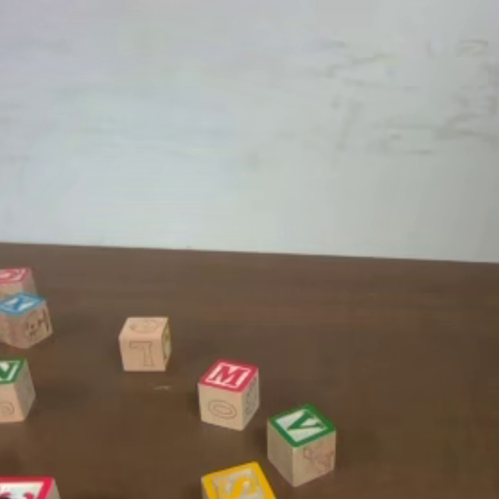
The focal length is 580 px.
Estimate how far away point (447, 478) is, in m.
0.343
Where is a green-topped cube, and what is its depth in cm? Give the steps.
Pixel: (302, 431)
Edge pixels: (291, 411), (314, 477)
Span in pixels = √((314 − 291)² + (477 − 411)²) = 70 px
True span ≈ 4.0 cm
Depth = focal length × true span ÷ span in pixels = 580 × 4.0 ÷ 70 = 33.1 cm
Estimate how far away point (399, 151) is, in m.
0.569
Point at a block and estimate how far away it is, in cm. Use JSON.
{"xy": [237, 492], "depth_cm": 28.7}
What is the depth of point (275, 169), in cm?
58.5
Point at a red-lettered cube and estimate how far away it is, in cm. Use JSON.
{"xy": [31, 490], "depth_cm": 28.5}
